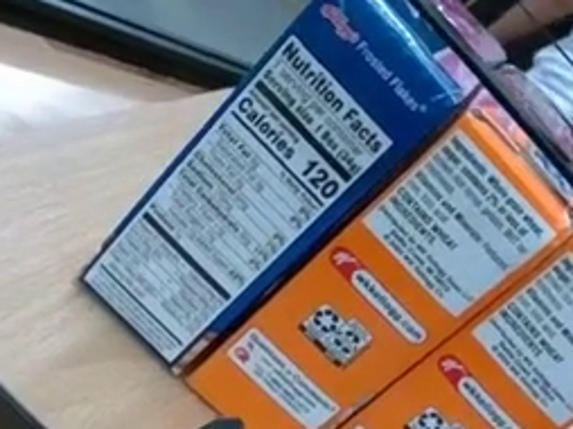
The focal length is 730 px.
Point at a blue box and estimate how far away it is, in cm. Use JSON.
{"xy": [346, 98], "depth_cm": 17.3}
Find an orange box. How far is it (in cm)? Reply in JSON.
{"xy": [472, 215], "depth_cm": 17.9}
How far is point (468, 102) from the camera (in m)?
0.171
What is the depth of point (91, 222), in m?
0.238
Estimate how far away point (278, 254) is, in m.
0.196
